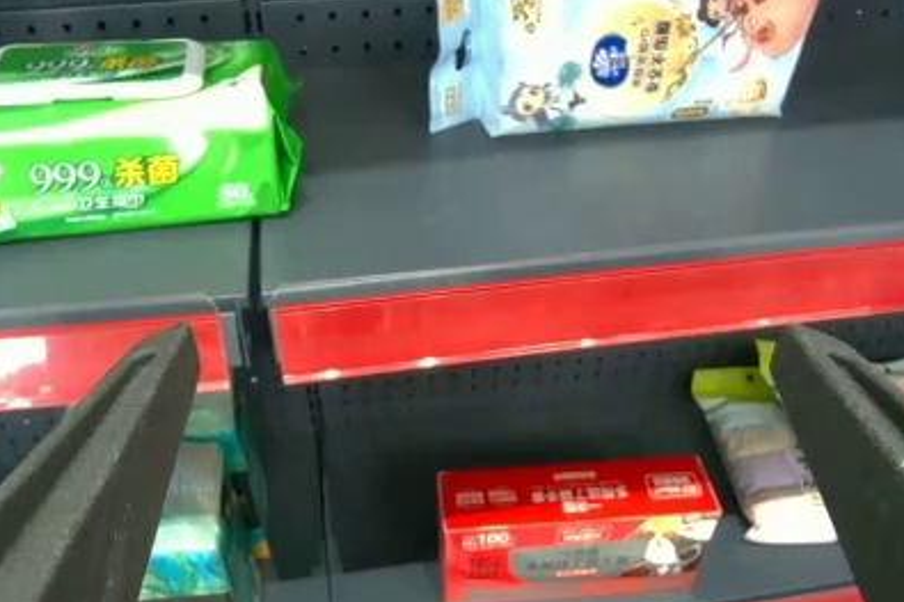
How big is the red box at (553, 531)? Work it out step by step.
Actual span: about 23.5 cm
Opposite edges: (443, 539), (717, 521)
Span in the image = sqrt((717 - 443)^2 + (539 - 521)^2) = 275 px
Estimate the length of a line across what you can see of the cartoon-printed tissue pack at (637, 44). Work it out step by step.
Actual span: about 23.4 cm
Opposite edges: (440, 44), (802, 44)
Span in the image = 802 - 440 = 362 px
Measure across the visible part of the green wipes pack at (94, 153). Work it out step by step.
Actual span: about 10.8 cm
Opposite edges: (85, 43), (101, 233)
Span in the image = sqrt((101 - 85)^2 + (233 - 43)^2) = 191 px
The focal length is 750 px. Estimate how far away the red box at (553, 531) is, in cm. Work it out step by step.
Distance = focal length * actual span / span in the image = 750 * 23.5 / 275 = 64.1 cm
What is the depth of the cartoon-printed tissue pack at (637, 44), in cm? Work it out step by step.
Distance = focal length * actual span / span in the image = 750 * 23.4 / 362 = 48.5 cm
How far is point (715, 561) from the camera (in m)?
0.73
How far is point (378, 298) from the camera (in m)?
0.37
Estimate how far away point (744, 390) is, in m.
0.86
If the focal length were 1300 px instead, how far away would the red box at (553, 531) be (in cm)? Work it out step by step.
Distance = focal length * actual span / span in the image = 1300 * 23.5 / 275 = 111.1 cm
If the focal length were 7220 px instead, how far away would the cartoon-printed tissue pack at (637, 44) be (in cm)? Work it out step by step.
Distance = focal length * actual span / span in the image = 7220 * 23.4 / 362 = 466.7 cm
